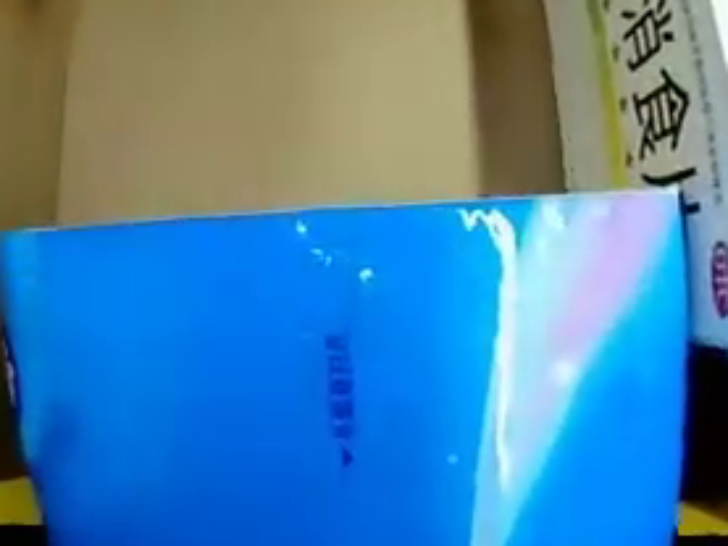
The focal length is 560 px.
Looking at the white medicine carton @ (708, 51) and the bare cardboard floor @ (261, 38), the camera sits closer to the white medicine carton.
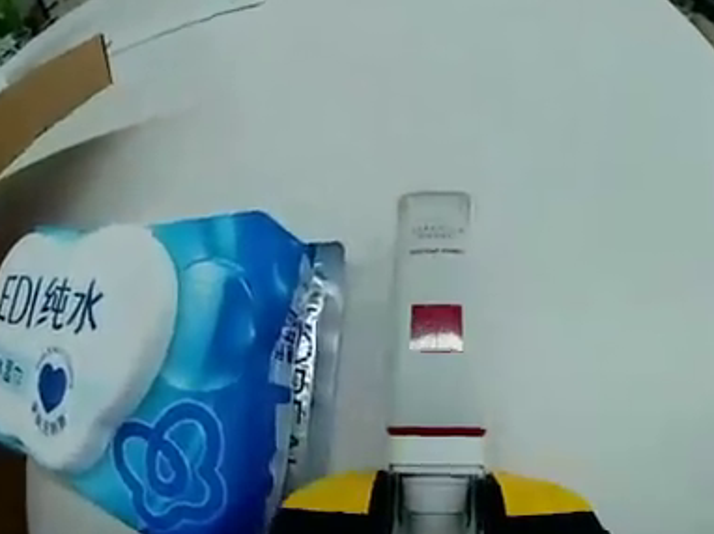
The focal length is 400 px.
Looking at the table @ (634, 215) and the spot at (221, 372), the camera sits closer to the spot at (221, 372).
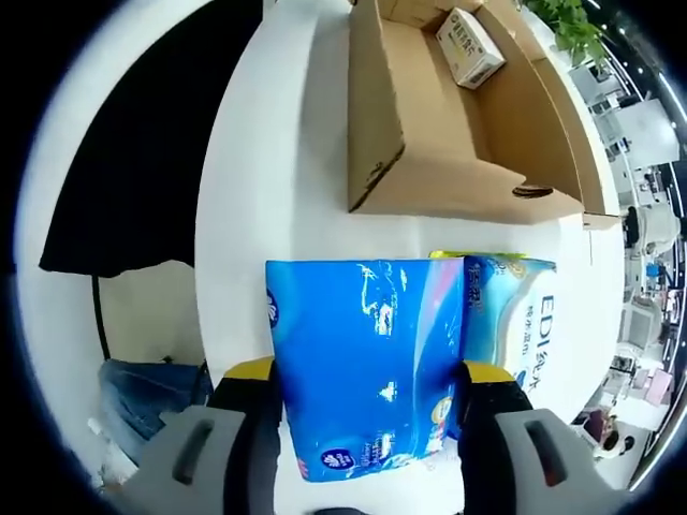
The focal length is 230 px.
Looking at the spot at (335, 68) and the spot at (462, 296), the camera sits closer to the spot at (462, 296).
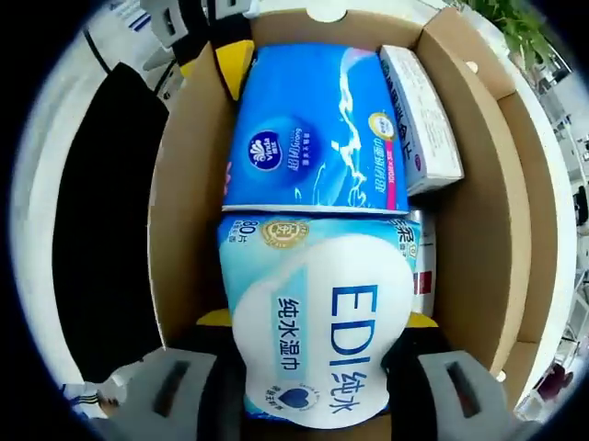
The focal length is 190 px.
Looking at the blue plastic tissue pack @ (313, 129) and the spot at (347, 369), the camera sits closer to the spot at (347, 369).
